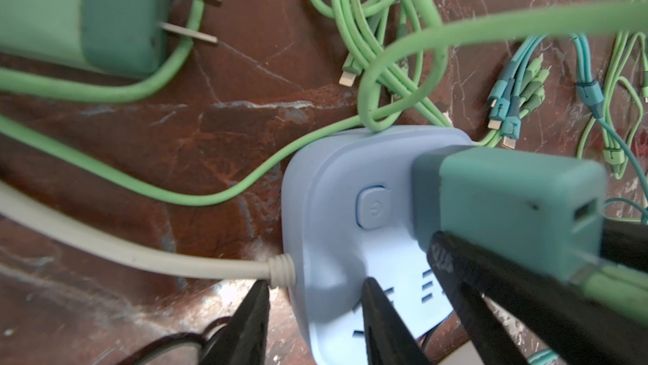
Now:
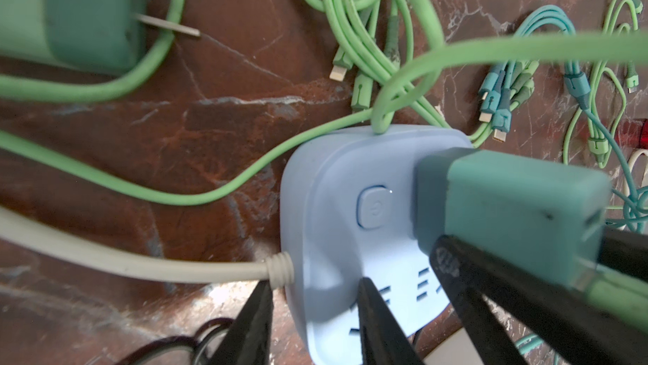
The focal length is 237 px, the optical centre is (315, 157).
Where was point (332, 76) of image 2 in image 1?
[341, 82]
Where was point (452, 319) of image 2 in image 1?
[460, 330]
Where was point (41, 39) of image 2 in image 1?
[76, 44]
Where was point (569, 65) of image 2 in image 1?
[581, 73]
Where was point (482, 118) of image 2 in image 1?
[491, 125]
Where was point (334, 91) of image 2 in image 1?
[343, 96]
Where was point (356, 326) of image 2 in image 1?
[360, 327]
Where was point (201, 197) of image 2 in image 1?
[212, 197]
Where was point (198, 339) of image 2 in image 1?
[206, 337]
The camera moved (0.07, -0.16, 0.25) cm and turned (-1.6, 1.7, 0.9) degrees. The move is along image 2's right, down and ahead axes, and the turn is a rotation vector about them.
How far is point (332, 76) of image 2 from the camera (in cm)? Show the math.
Same point in image 1: (341, 82)
Lens distortion: small
Corrected for the turn = (341, 82) rotated by (1.6, -1.7, -0.9) degrees = (333, 75)
Disparity in x = 333 - 332 = 1 px, too small to triangulate
Depth by eye ~ 11.0 cm
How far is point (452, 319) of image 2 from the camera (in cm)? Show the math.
Same point in image 1: (460, 330)
Lens distortion: small, but non-square pixels can throw off triangulation
Depth by eye ~ 19.2 cm
